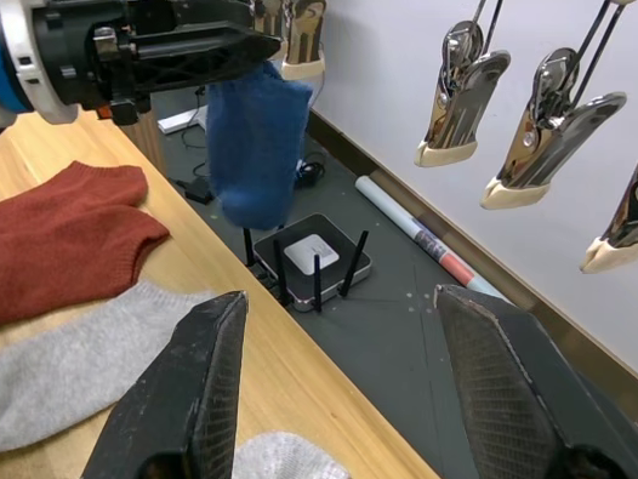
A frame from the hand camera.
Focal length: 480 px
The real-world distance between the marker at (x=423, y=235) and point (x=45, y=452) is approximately 1.075 metres.
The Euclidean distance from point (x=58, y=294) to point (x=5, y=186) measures 0.172 metres.
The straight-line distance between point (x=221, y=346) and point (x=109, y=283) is 0.337 metres.
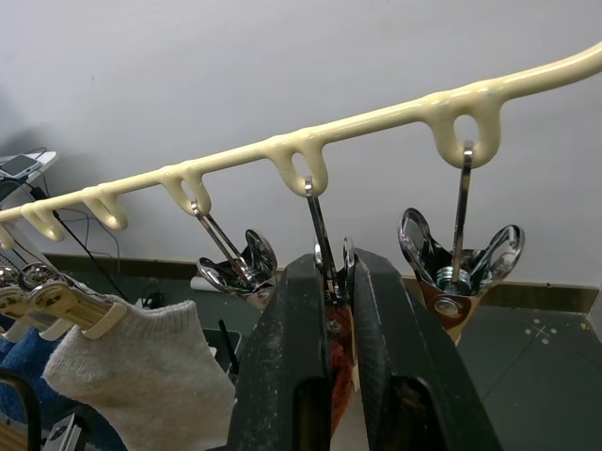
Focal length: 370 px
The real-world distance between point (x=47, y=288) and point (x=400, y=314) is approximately 0.138 metres.
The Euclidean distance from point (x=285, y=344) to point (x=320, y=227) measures 0.047 metres.
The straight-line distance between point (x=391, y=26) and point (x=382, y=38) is 0.025 metres.
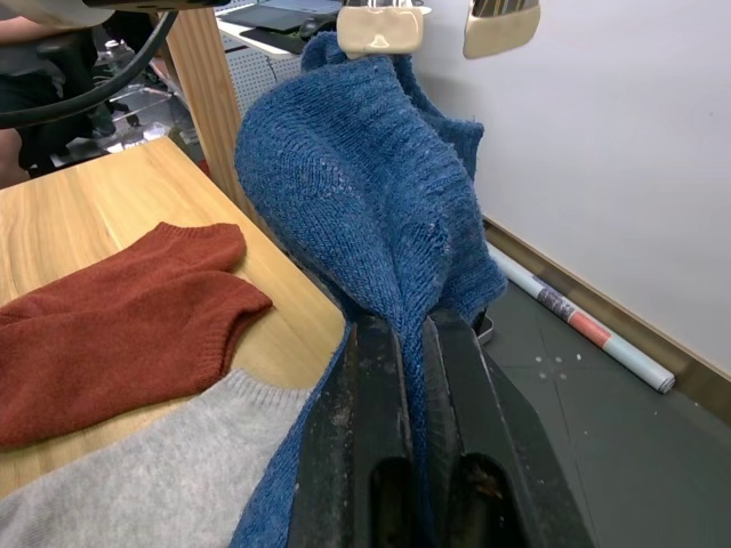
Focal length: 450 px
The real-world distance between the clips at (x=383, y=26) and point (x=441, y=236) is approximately 0.073 metres.
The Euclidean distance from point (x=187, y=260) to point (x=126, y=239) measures 0.077 metres.
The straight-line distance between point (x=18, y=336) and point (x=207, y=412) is 0.138 metres.
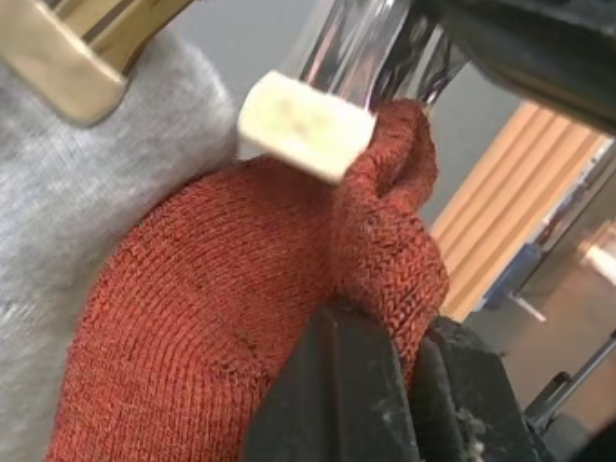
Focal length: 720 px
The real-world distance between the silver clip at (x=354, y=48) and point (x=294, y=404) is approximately 0.054 metres.
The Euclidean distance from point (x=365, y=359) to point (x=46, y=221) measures 0.050 metres.
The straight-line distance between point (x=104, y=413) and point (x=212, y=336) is 0.017 metres.
